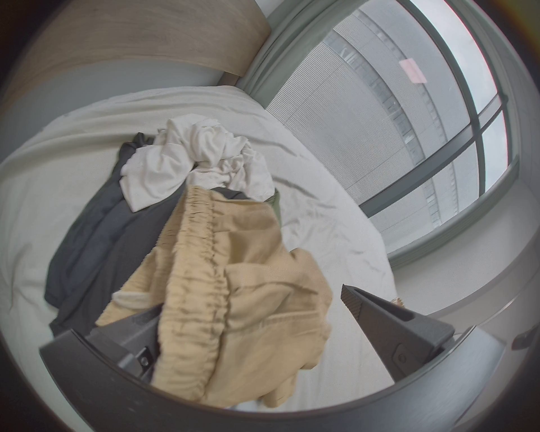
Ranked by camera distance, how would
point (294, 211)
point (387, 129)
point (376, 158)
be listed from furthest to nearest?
point (376, 158) → point (387, 129) → point (294, 211)

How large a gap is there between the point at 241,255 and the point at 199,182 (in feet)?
0.512

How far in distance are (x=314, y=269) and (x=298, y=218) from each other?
0.632 feet

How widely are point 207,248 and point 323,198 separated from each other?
61.6 centimetres

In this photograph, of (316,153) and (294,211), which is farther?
(316,153)

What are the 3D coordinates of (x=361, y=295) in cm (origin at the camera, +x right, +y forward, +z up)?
(5.6, 7.3, -4.8)

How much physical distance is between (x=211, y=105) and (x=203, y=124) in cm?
35.6

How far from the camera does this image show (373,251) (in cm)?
82.8

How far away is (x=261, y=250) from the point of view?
0.121 meters

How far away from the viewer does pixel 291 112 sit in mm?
980

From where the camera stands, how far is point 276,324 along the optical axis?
0.319 ft

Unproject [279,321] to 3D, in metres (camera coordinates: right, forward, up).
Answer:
(0.008, 0.099, -0.082)

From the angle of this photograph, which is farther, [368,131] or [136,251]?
[368,131]

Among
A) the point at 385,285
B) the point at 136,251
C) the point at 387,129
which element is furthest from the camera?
the point at 387,129

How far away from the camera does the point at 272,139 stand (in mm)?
611

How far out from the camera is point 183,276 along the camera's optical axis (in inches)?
2.74

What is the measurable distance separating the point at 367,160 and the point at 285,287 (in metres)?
1.426

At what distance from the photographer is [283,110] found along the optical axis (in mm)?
981

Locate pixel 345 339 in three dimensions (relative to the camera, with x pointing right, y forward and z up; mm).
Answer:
(209, 293, -336)

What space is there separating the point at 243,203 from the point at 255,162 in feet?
0.601

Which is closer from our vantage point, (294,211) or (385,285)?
(294,211)

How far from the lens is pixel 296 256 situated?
22.9 centimetres

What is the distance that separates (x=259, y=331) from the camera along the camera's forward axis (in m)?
0.085
